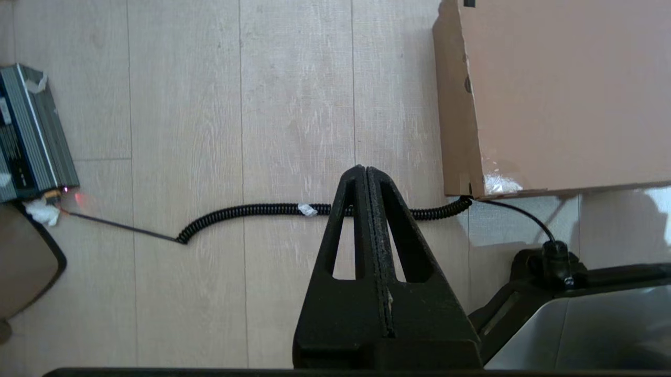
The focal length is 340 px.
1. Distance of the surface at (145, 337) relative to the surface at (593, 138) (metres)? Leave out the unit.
0.82
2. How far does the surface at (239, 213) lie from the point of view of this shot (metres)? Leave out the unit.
0.64
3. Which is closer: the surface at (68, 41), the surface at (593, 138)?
surface at (593, 138)
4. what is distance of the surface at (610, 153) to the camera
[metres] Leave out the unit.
0.47
